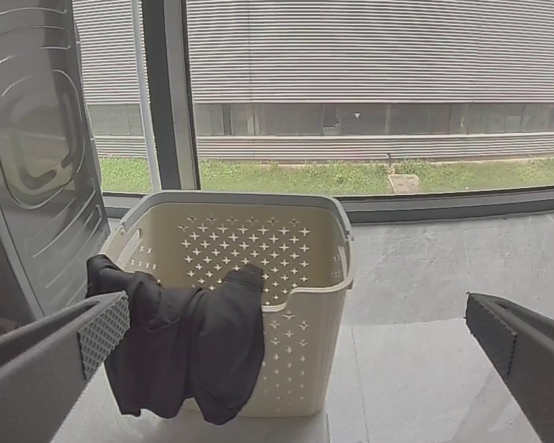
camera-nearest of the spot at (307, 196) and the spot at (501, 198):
spot at (307, 196)
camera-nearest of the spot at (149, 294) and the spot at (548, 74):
spot at (149, 294)
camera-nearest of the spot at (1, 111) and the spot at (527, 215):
spot at (1, 111)
